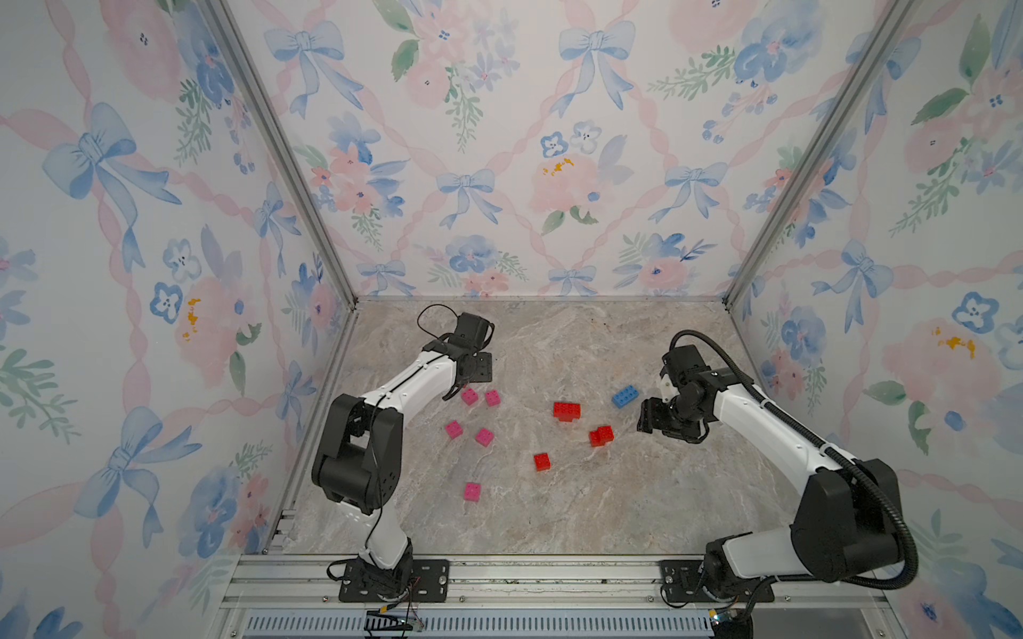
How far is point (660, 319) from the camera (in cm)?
119.0
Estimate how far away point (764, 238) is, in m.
1.065
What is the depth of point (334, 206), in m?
1.027
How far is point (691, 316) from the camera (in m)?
1.195
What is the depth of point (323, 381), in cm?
110.4
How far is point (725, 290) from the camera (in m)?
1.245
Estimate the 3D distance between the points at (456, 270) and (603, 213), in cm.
44.9
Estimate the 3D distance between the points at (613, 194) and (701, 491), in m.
0.728
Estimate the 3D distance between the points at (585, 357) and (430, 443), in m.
0.470
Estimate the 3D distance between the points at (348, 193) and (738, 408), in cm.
96.6
